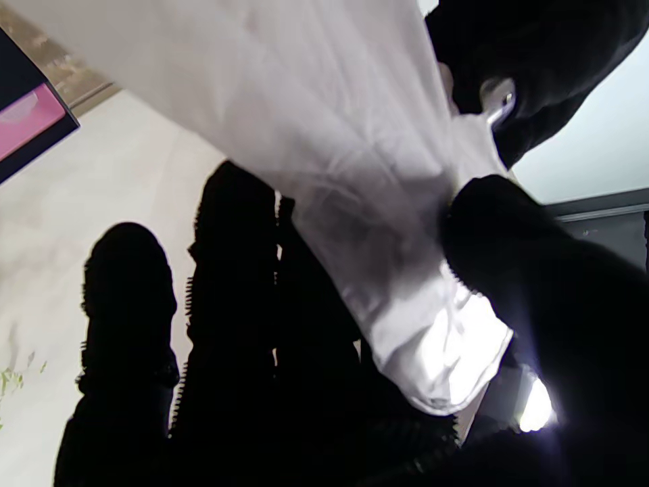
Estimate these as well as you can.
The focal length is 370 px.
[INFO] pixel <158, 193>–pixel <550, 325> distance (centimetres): 66.6
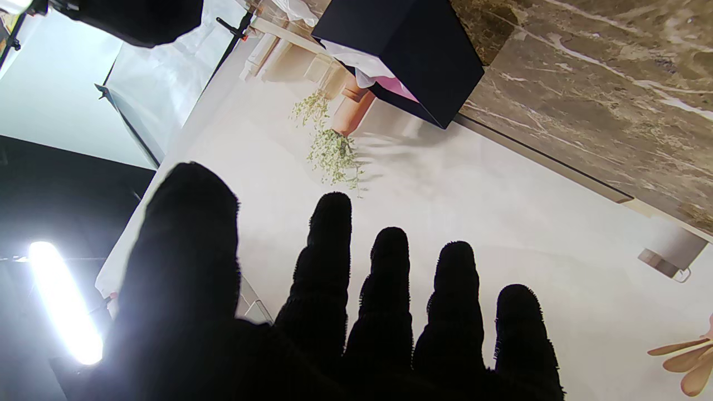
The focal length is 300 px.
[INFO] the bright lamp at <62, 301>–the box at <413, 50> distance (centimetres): 308.3
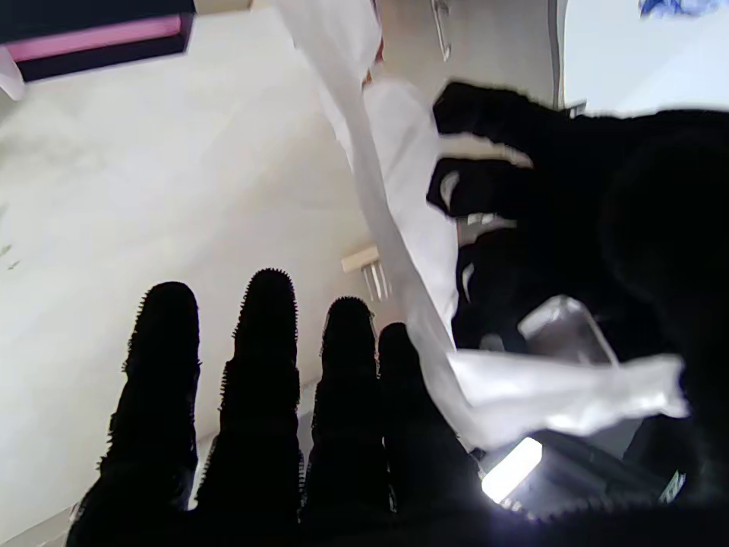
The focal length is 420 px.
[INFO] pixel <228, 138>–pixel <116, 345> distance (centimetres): 35.6
